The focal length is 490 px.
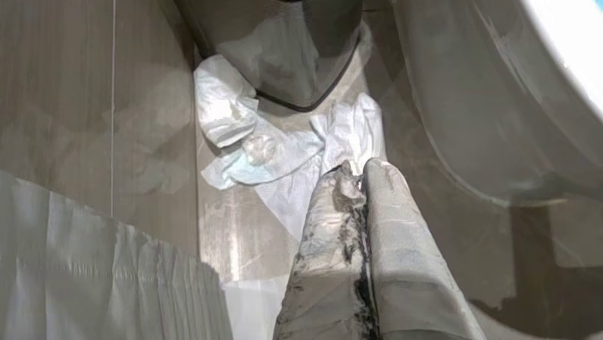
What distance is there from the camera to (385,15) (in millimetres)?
786

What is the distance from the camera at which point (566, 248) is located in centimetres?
66.3

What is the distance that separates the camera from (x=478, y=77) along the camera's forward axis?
19.59 inches

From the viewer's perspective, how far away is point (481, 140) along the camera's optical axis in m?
0.57

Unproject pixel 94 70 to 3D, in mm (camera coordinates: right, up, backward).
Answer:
(-171, 81, -416)

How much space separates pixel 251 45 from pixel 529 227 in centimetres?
44.8

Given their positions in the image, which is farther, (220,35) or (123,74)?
(220,35)

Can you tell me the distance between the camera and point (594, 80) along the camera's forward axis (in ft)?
0.96

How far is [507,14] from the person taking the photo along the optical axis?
33.3cm

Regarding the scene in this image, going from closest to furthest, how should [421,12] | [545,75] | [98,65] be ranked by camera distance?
1. [545,75]
2. [98,65]
3. [421,12]

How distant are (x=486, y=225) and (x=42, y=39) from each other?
0.57m

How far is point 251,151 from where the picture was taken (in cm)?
71.0

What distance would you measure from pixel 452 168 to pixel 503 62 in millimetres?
324

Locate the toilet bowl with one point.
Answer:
(584,77)

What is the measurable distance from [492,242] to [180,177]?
1.415 ft

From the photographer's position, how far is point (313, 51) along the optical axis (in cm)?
59.9

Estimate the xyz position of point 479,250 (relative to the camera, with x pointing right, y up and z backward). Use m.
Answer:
(0.247, -0.112, -0.666)

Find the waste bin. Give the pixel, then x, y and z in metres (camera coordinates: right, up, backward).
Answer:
(282, 24), at (-0.019, 0.150, -0.524)
